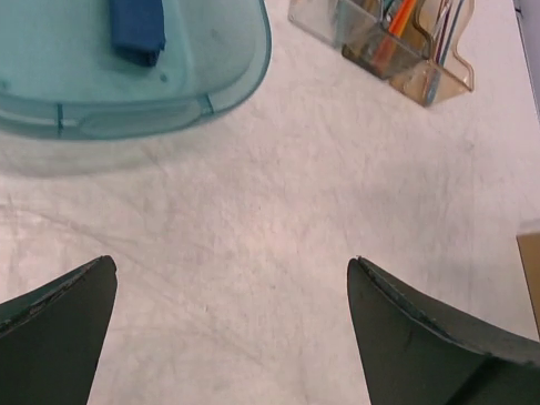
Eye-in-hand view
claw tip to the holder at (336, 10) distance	0.390 m
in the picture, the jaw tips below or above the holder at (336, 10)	below
